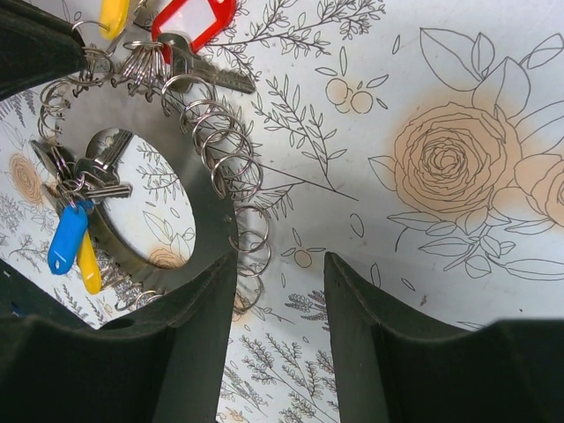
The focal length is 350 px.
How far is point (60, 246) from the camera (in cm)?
21.6
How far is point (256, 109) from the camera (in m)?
0.149
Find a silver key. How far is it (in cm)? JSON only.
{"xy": [185, 61], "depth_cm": 15.2}
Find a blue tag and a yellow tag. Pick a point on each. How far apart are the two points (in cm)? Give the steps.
Blue tag: pixel (73, 225), depth ≈ 21.5 cm
Yellow tag: pixel (86, 262), depth ≈ 22.1 cm
Offset across the image ≈ 2.5 cm
Depth offset = 22.1 − 21.5 = 0.6 cm
Distance = √(offset across the image² + depth offset²) = √(2.5² + 0.6²) = 2.6 cm
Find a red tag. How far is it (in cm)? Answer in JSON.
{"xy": [200, 19], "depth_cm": 14.6}
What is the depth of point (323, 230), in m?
0.155
